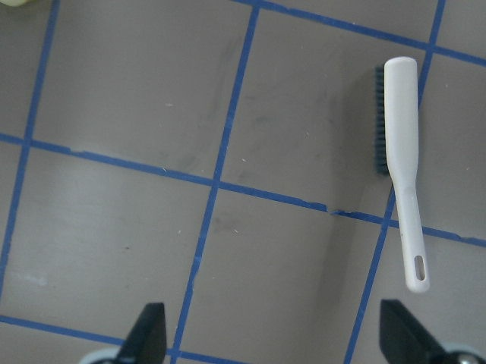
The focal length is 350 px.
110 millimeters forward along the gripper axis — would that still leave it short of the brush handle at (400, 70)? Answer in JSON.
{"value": true}

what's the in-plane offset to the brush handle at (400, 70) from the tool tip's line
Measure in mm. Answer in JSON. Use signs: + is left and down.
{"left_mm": -169, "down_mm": -163}

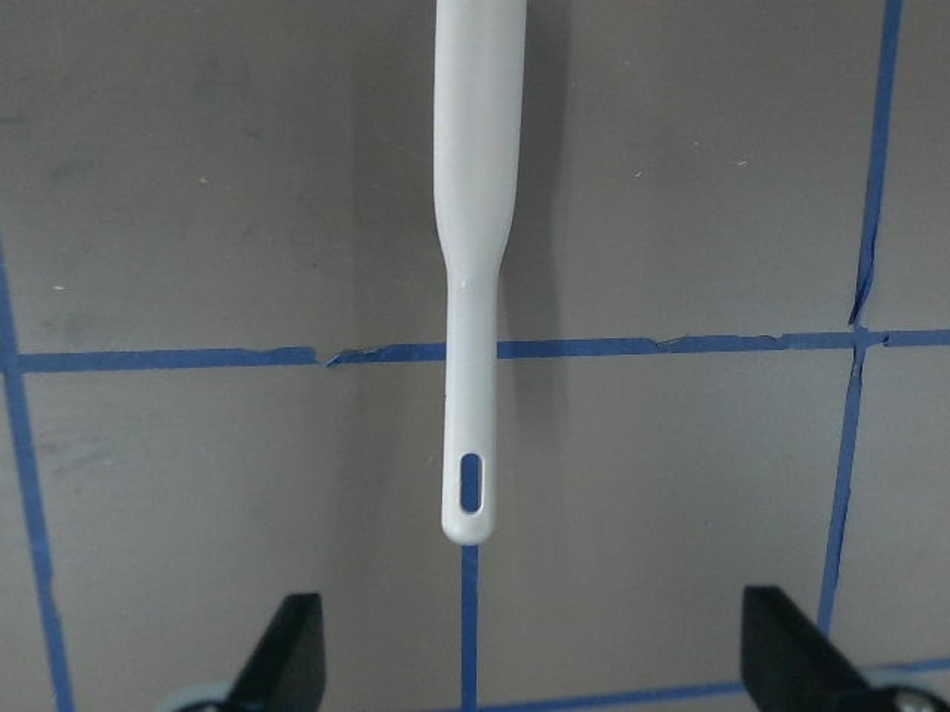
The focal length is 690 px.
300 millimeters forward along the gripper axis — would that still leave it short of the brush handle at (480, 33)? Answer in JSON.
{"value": false}

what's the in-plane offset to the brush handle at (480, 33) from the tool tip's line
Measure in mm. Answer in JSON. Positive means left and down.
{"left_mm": 12, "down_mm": -182}

